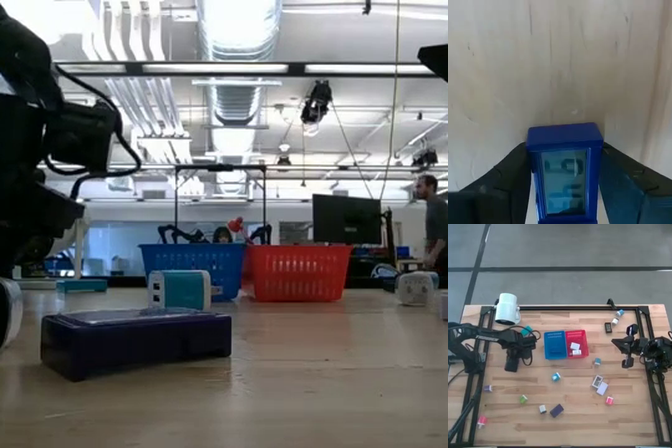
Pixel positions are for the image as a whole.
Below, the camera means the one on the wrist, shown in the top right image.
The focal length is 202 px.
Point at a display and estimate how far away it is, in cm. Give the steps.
Location: (564, 177)
Edges: (543, 182), (585, 181)
Apparent size = √((585 − 543)² + (182 − 181)²) = 42 px
Real size ≈ 2.1 cm
Depth = focal length × real size ÷ apparent size = 202 × 2.1 ÷ 42 = 10.1 cm
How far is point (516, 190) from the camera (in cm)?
6.5
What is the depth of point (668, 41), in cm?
8.1
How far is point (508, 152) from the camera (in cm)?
10.7
